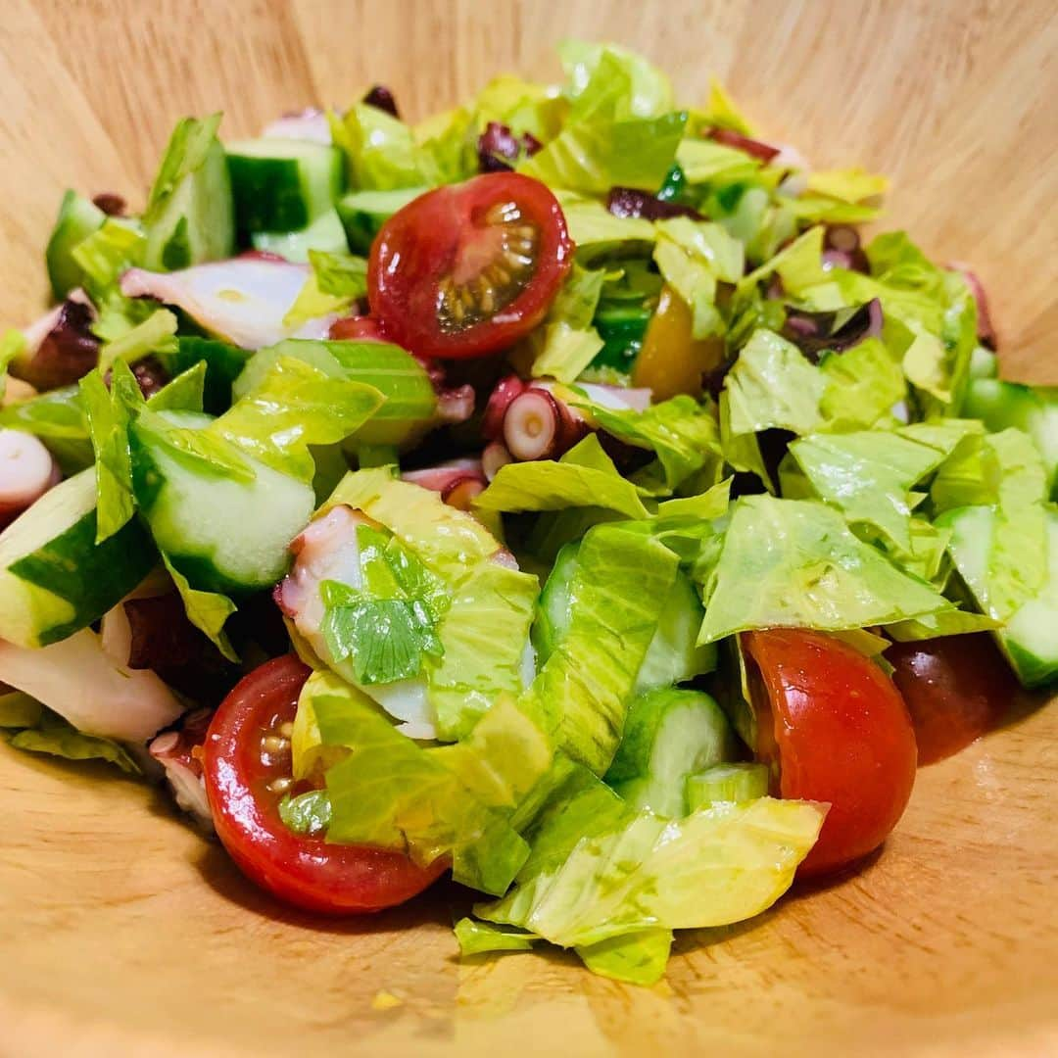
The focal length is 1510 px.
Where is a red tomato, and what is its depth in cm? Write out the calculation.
Location: (259, 809)
Endpoints: (222, 701), (356, 911)
Size in the image = sqrt((356 - 222)**2 + (911 - 701)**2) = 249 px
Real size ~ 2.8 cm
Depth = focal length * real size / size in the image = 1510 * 2.8 / 249 = 17.0 cm
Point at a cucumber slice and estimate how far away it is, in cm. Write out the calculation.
Location: (215, 509)
Endpoints: (130, 435), (285, 568)
Size in the image = sqrt((285 - 130)**2 + (568 - 435)**2) = 204 px
Real size ~ 2.3 cm
Depth = focal length * real size / size in the image = 1510 * 2.3 / 204 = 17.0 cm
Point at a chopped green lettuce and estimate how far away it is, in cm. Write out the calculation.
Location: (658, 870)
Endpoints: (477, 908), (817, 835)
Size in the image = sqrt((817 - 477)**2 + (908 - 835)**2) = 348 px
Real size ~ 3.8 cm
Depth = focal length * real size / size in the image = 1510 * 3.8 / 348 = 16.5 cm
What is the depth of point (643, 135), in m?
0.230
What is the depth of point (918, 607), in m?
0.184
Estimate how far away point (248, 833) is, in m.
0.168
